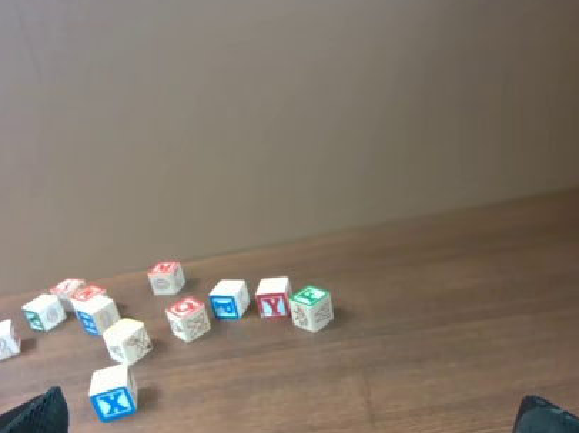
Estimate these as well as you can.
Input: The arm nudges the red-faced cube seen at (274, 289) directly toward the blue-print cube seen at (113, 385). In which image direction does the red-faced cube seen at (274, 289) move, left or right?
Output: Left.
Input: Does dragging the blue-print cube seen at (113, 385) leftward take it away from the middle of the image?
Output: Yes.
